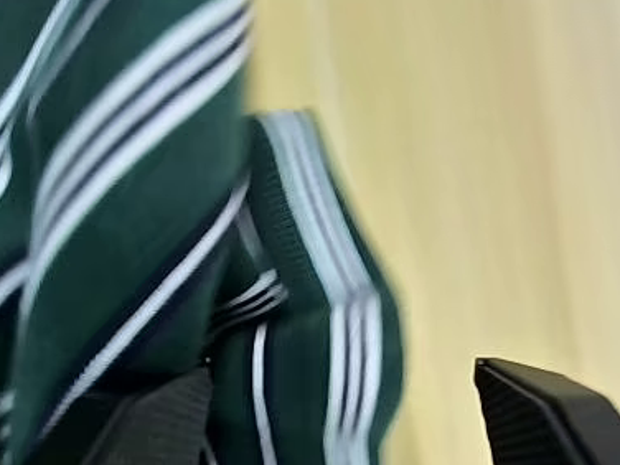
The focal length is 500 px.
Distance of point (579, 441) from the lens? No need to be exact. 6 cm
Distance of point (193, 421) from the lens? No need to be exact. 8 cm
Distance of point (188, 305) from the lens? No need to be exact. 9 cm
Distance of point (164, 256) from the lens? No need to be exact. 9 cm
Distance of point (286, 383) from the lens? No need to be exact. 11 cm
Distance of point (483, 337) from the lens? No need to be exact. 18 cm
